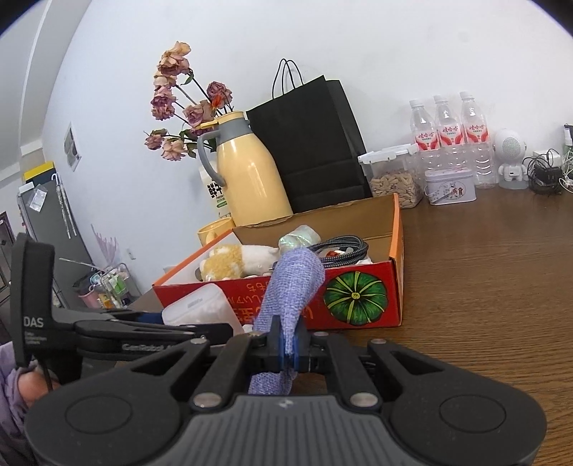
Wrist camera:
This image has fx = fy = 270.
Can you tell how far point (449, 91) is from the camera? Point (449, 91) sits about 43 cm away.
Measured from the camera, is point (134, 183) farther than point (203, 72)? yes
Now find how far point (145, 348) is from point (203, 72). I'd say 91 cm.
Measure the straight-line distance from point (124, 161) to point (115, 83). Approximately 45 cm.
